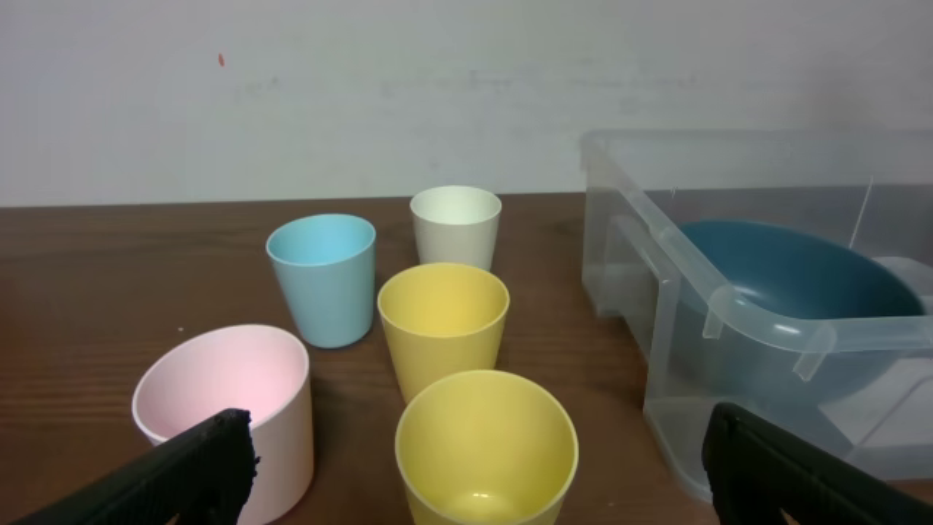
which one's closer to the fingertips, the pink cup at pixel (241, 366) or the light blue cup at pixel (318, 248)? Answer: pink cup
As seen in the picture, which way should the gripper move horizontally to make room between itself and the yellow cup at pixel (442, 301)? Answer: right
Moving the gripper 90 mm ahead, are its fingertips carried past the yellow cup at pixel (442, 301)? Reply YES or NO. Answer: NO
